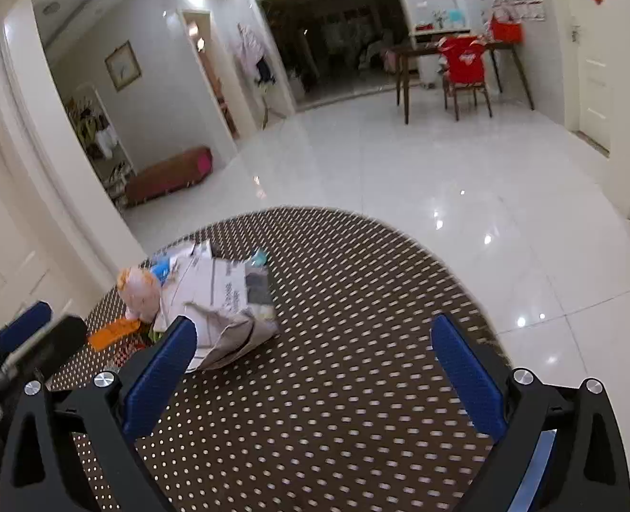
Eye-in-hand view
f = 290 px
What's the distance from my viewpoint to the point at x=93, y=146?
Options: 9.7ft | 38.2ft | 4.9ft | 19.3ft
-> 9.7ft
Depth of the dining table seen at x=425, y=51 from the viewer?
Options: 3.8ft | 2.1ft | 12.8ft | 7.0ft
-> 7.0ft
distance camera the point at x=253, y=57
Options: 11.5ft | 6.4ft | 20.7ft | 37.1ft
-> 11.5ft
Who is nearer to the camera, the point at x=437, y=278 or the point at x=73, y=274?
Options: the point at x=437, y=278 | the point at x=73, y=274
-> the point at x=437, y=278
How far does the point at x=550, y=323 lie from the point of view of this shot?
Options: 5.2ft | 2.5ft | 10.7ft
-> 2.5ft
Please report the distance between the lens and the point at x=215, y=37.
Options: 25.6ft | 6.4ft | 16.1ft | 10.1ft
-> 10.1ft
